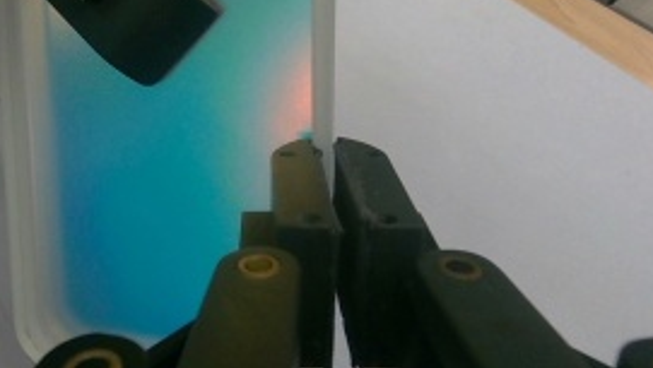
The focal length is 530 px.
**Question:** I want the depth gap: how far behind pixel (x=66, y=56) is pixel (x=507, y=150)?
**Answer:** 19.2 centimeters

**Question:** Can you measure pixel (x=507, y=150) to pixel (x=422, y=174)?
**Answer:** 5.8 centimeters

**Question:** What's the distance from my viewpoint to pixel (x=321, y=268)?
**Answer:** 7.7 centimeters

